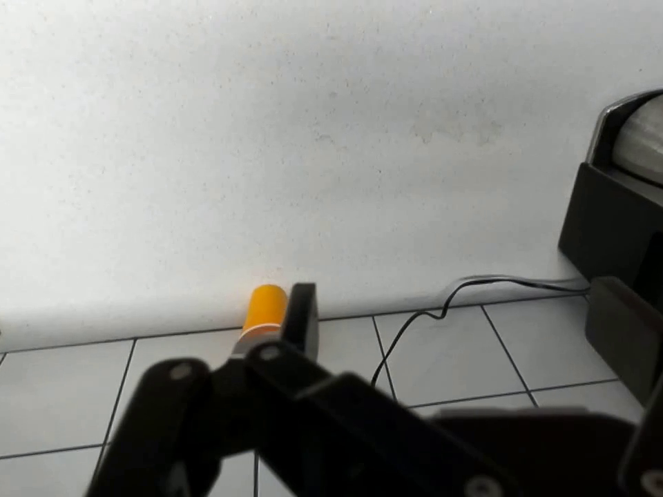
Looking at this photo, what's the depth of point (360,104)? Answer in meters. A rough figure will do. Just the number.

0.68

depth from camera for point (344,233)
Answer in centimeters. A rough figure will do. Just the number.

79

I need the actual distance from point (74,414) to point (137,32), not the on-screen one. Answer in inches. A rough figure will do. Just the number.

20

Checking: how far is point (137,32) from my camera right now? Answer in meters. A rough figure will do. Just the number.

0.62

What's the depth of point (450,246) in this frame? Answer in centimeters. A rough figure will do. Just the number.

82

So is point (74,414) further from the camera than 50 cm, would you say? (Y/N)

Y

